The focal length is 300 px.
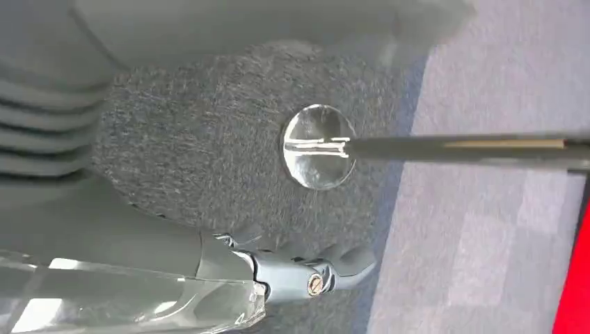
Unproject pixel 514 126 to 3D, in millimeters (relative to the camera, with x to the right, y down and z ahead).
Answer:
(1202, -233, 1633)

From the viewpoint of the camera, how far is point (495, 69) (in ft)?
5.130

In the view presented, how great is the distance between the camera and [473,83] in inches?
58.96

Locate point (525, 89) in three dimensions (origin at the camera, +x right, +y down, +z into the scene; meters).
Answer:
(1.306, -0.454, 1.687)

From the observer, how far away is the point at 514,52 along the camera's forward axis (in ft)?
5.339

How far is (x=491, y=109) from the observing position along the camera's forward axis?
1554 millimetres

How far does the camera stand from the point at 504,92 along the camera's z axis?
5.256 ft

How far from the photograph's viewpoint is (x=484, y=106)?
1530 mm

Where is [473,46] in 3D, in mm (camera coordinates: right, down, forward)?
(889, -611, 1486)

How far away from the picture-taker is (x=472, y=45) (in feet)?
4.864

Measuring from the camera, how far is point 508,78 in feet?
5.311

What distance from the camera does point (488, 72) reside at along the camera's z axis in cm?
154.3
